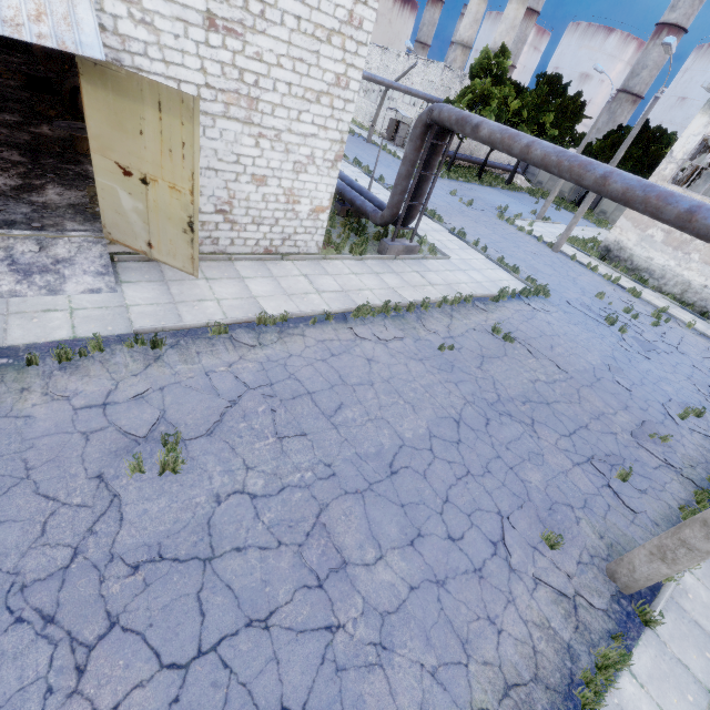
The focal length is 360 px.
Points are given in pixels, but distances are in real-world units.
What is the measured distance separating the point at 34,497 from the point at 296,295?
722cm

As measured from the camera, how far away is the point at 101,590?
4.25 meters

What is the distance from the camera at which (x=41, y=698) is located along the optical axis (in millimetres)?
3514

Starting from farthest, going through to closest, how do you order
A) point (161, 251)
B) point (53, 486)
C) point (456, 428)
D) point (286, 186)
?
point (286, 186) → point (161, 251) → point (456, 428) → point (53, 486)

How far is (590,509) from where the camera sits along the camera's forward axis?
736cm

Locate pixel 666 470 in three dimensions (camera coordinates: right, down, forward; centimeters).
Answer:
(793, 295, 905)

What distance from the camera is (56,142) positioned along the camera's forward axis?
1291 centimetres

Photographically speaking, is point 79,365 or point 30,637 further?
point 79,365

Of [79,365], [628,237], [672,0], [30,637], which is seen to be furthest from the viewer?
[672,0]

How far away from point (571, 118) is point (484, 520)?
42981 mm

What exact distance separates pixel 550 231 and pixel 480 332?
70.8ft

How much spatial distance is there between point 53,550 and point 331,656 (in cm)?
368

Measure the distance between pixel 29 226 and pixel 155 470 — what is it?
7.65 m

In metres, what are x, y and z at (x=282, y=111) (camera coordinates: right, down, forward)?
(-1.92, -6.45, 9.40)

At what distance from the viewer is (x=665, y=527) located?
7.57 meters

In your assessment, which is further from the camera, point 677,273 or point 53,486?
point 677,273

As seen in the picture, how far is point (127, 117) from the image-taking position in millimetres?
7230

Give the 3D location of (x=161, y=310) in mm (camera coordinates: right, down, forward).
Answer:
(-4533, -1052, 8312)

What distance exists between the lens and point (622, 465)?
28.6 feet

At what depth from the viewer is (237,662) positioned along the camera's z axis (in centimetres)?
411

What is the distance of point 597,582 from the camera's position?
612 centimetres

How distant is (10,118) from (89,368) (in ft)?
46.6

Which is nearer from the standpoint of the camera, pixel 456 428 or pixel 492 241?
pixel 456 428
